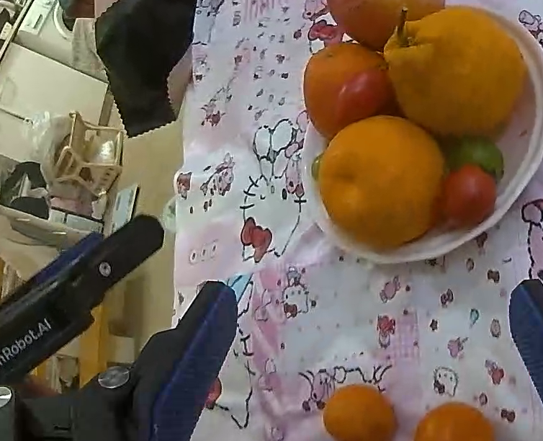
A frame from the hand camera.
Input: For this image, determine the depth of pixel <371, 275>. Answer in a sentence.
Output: From where the picture was taken, pixel <371, 275> is about 300mm away.
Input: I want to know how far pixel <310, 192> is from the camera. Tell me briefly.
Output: The photo places pixel <310, 192> at a depth of 333mm.
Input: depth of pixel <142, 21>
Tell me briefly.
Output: Measured from the camera, pixel <142, 21> is 550mm away.
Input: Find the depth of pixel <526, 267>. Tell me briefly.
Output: In camera coordinates, pixel <526, 267> has a depth of 216mm.
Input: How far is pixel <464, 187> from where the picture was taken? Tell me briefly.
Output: In camera coordinates, pixel <464, 187> has a depth of 223mm.
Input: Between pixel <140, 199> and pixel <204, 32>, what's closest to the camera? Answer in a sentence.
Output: Weighing pixel <140, 199> against pixel <204, 32> for camera distance, the nearer is pixel <204, 32>.
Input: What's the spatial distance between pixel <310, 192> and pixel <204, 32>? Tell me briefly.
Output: As the crow flies, pixel <310, 192> to pixel <204, 32> is 366mm.
